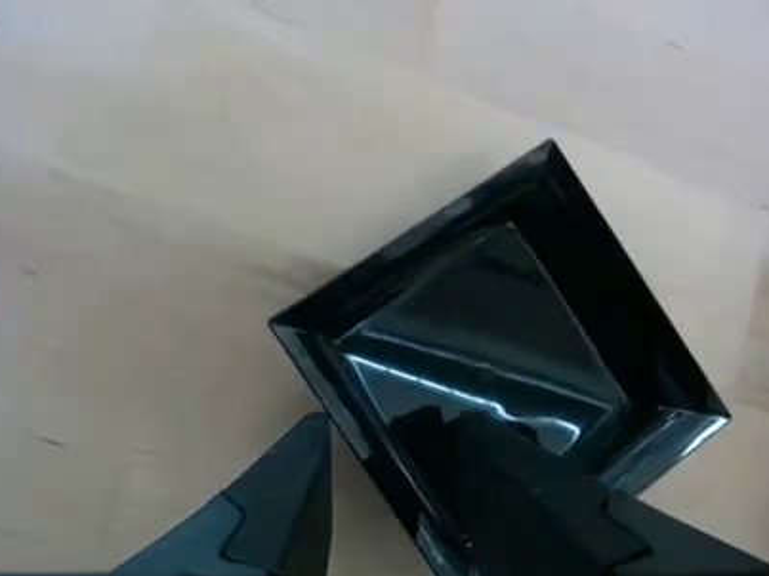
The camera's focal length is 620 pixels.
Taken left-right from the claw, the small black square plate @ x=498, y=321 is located 2 centimetres to the right.
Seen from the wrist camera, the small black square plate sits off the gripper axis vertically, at 2 centimetres up.
